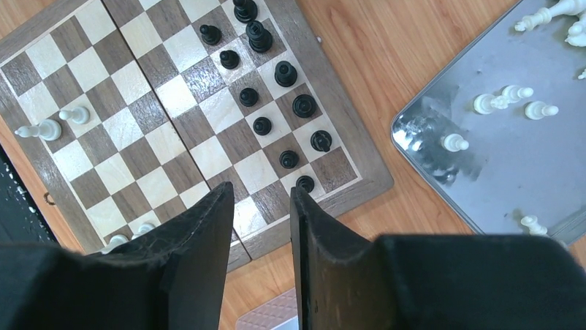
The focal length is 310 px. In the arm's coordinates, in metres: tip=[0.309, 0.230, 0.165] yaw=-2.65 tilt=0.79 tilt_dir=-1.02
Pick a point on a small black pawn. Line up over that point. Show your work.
Small black pawn: pixel (320, 139)
Spot straight below the gripper: (276, 161)
Error right in the image: about 0.036 m
Error up in the image: about 0.019 m
Image right, in the arm's axes = (cos(yaw), sin(yaw)) = (cos(-2.65), sin(-2.65)) = (-0.882, -0.472)
Image up, in the arm's axes = (-sin(yaw), cos(yaw)) = (0.472, -0.882)
Move = error right * image right + error up * image up = 0.036 * (-0.882, -0.472) + 0.019 * (0.472, -0.882) = (-0.023, -0.034) m
Goal = tip + move = (0.309, 0.230) + (-0.023, -0.034) = (0.286, 0.196) m
Distance to move = sqrt((-0.023)^2 + (-0.034)^2) = 0.041 m
Lined up already (within 0.02 m)? 0.041 >= 0.02, so no
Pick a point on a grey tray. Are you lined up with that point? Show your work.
Grey tray: pixel (505, 180)
Spot straight below the gripper: (276, 161)
Error right in the image: about 0.203 m
Error up in the image: about -0.019 m
Image right, in the arm's axes = (cos(yaw), sin(yaw)) = (cos(-2.65), sin(-2.65)) = (-0.882, -0.472)
Image up, in the arm's axes = (-sin(yaw), cos(yaw)) = (0.472, -0.882)
Move = error right * image right + error up * image up = 0.203 * (-0.882, -0.472) + (-0.019) * (0.472, -0.882) = (-0.188, -0.079) m
Goal = tip + move = (0.309, 0.230) + (-0.188, -0.079) = (0.121, 0.151) m
Distance to move = sqrt((-0.188)^2 + (-0.079)^2) = 0.204 m
Lined up (within 0.02 m)? 0.204 >= 0.02, so no
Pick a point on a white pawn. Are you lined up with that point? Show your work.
White pawn: pixel (539, 110)
Spot straight below the gripper: (276, 161)
Error right in the image: about 0.220 m
Error up in the image: about 0.042 m
Image right, in the arm's axes = (cos(yaw), sin(yaw)) = (cos(-2.65), sin(-2.65)) = (-0.882, -0.472)
Image up, in the arm's axes = (-sin(yaw), cos(yaw)) = (0.472, -0.882)
Move = error right * image right + error up * image up = 0.220 * (-0.882, -0.472) + 0.042 * (0.472, -0.882) = (-0.174, -0.141) m
Goal = tip + move = (0.309, 0.230) + (-0.174, -0.141) = (0.135, 0.089) m
Distance to move = sqrt((-0.174)^2 + (-0.141)^2) = 0.224 m
Lined up (within 0.02 m)? 0.224 >= 0.02, so no
